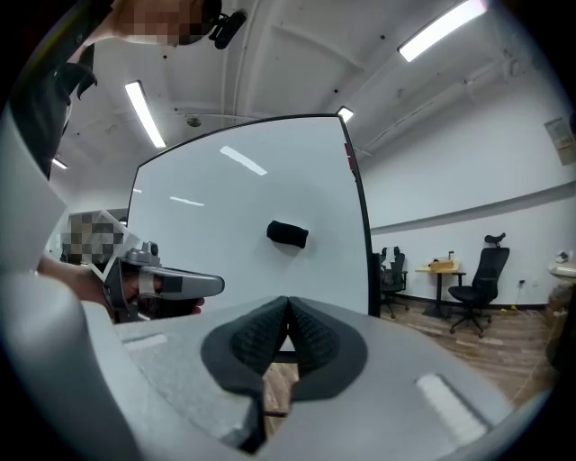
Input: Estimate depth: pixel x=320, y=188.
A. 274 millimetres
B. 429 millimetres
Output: B
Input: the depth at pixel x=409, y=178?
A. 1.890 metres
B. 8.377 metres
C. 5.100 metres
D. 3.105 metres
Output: A
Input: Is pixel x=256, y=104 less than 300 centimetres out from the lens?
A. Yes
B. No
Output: A
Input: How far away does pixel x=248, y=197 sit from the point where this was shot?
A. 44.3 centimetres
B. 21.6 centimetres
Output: A
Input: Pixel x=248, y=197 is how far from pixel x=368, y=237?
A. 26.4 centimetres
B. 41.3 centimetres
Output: B
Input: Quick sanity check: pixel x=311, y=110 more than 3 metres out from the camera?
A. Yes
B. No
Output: B
